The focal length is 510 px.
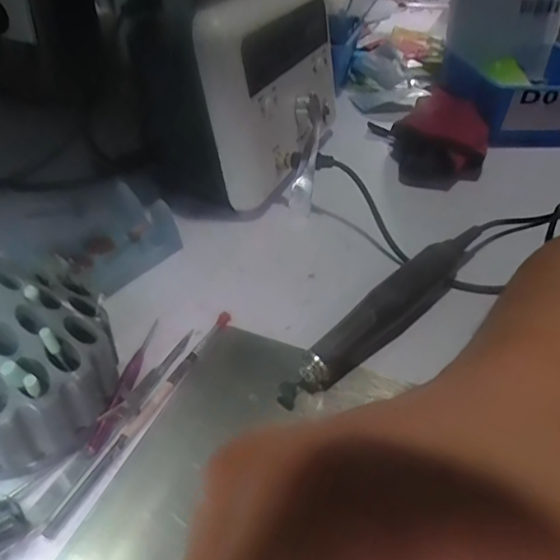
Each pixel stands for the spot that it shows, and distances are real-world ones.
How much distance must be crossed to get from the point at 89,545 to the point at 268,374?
0.124m

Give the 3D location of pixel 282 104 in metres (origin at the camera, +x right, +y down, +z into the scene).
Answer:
(0.002, -0.152, 0.443)

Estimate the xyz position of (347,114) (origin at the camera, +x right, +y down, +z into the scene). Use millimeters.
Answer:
(84, -205, 633)

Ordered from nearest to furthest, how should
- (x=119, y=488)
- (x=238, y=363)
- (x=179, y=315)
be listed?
1. (x=119, y=488)
2. (x=238, y=363)
3. (x=179, y=315)

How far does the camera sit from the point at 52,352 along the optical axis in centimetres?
23.7

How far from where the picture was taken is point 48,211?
1.387 ft

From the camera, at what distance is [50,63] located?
608 millimetres

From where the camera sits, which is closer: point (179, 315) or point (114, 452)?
point (114, 452)

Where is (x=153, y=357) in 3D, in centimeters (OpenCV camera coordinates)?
(-7.6, 4.7, 30.8)

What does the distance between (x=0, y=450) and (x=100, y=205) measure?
0.232 meters

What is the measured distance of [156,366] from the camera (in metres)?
0.302

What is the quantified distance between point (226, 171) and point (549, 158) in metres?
0.396

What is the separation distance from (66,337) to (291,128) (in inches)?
11.54

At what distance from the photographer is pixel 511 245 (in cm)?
42.7

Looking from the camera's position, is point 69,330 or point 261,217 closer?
point 69,330

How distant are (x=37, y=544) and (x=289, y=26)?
0.421 metres

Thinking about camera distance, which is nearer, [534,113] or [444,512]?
[444,512]

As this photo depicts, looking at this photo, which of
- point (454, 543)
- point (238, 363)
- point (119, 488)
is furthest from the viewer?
point (238, 363)

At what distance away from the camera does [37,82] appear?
0.623 m

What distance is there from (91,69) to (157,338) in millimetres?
474

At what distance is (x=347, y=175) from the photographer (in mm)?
420

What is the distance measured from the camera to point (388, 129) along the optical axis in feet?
1.930

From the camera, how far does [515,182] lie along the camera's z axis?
610mm
